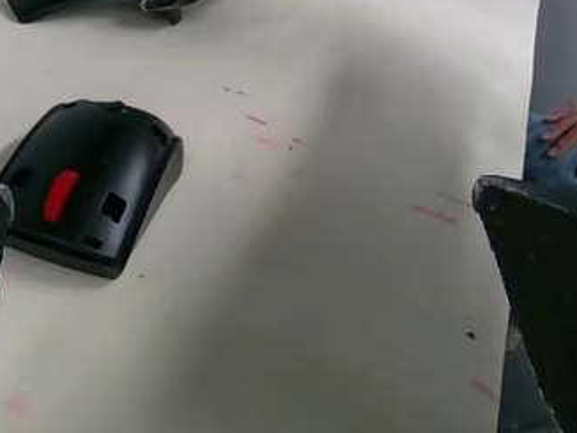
The actual distance between the surface at x=388, y=87 and the surface at x=149, y=341 is close to 0.258 meters.
The z-distance from the camera to the surface at x=388, y=87 is 0.432 meters.
The z-distance from the camera to the surface at x=16, y=189 is 0.243 meters.
For the surface at x=170, y=347 versus the surface at x=71, y=423, the deeper object is the surface at x=170, y=347.
Measured in 3D, the distance from the surface at x=301, y=363 to the surface at x=71, y=423 is 0.079 meters.
